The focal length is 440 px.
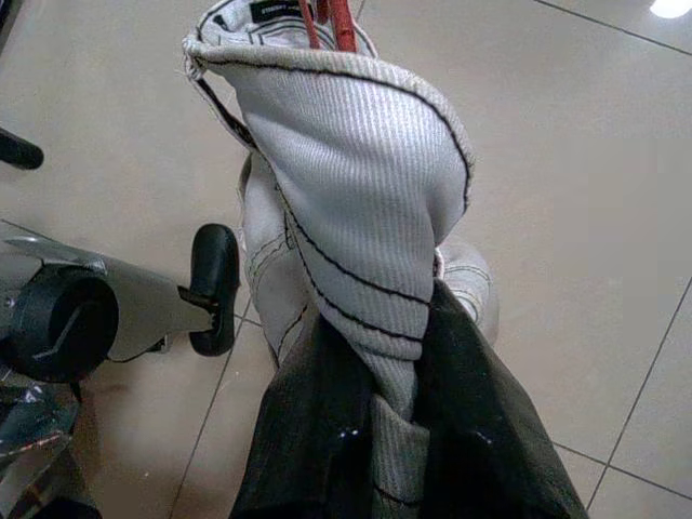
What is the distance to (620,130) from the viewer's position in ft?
2.039

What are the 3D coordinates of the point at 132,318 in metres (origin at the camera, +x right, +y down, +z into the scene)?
(-0.198, 0.059, 0.401)

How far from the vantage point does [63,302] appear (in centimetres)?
31.3

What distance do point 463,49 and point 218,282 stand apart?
0.488 metres

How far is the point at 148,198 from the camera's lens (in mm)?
655

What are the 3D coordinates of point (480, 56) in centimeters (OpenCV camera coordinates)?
(19.3, -28.4, 62.1)

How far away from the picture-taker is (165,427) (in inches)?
26.48

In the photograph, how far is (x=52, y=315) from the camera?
30.4 centimetres

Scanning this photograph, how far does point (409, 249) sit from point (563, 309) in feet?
2.181

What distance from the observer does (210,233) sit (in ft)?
2.105

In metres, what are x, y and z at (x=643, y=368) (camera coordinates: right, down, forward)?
(0.441, 0.168, 0.639)

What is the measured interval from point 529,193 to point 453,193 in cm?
62.5

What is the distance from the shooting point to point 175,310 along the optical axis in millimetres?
496

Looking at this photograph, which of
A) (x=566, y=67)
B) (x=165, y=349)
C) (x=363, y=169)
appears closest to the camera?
(x=363, y=169)

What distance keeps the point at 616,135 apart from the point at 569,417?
1.382 feet

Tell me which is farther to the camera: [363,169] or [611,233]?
[611,233]

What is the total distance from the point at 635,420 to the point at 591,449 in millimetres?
77

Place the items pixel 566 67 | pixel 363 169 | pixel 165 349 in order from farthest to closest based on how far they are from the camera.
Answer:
pixel 566 67 → pixel 165 349 → pixel 363 169

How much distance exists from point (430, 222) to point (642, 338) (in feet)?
2.387

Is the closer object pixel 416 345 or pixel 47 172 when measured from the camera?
pixel 416 345

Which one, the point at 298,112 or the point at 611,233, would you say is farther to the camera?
the point at 611,233

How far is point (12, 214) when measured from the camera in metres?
0.684

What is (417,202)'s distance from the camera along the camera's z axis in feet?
0.200
